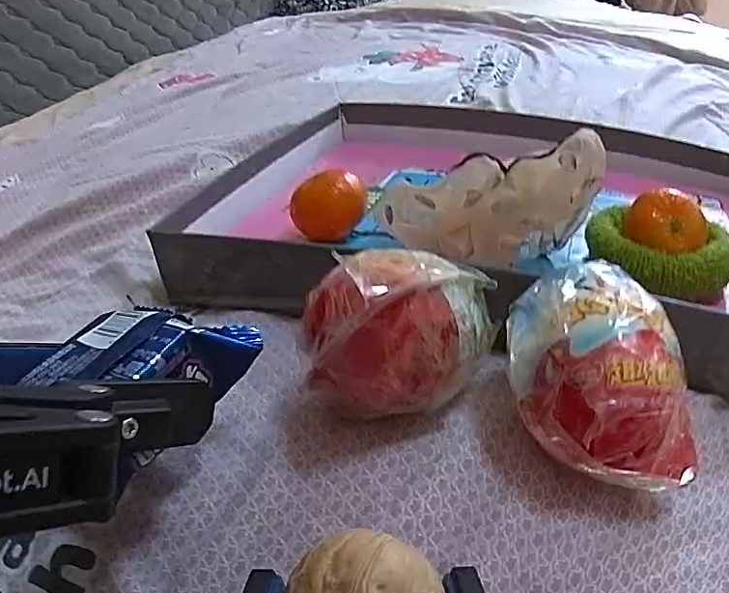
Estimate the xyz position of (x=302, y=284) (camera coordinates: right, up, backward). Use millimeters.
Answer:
(-25, 5, -242)

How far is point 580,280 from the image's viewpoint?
0.160 metres

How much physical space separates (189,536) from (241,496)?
2.0 centimetres

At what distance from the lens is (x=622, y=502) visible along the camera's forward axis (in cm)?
14.9

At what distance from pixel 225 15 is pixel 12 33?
538 mm

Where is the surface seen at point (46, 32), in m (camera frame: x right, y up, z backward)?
(-0.481, 0.442, -0.769)

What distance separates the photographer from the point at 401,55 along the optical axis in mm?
667

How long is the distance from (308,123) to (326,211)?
137 millimetres

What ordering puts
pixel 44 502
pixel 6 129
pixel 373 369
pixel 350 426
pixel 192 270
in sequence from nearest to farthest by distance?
1. pixel 44 502
2. pixel 373 369
3. pixel 350 426
4. pixel 192 270
5. pixel 6 129

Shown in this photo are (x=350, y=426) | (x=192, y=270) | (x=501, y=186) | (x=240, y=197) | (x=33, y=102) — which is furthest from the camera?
(x=33, y=102)

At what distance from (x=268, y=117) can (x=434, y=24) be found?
1.577 feet

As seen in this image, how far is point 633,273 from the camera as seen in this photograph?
0.783 feet

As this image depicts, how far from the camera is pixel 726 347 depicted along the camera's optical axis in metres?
0.183

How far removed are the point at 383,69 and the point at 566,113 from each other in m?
0.212

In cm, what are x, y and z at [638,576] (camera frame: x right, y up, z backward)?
(7.3, -7.0, -13.1)

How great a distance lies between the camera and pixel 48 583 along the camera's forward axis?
0.146 metres

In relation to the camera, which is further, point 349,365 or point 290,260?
point 290,260

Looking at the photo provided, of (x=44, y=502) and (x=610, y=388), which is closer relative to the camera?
(x=44, y=502)

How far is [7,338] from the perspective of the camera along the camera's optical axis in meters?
0.254

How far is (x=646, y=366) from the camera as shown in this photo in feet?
0.455

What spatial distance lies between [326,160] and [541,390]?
0.290m

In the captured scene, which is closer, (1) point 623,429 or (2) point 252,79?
(1) point 623,429

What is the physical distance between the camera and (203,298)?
10.59 inches
